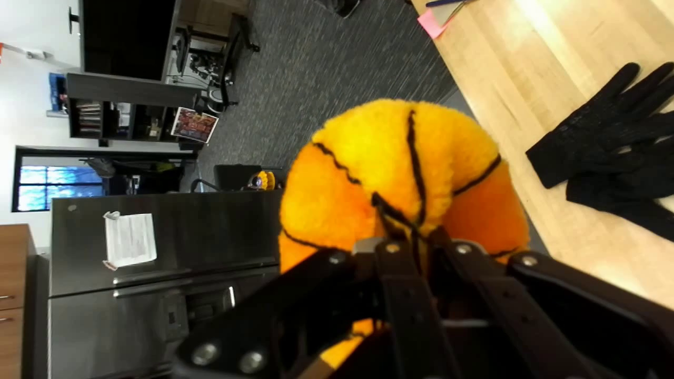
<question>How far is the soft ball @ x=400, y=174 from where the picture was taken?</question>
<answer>0.15 m</answer>
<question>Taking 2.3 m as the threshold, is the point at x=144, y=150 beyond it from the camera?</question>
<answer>yes</answer>
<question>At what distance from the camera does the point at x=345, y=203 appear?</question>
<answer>0.16 m</answer>
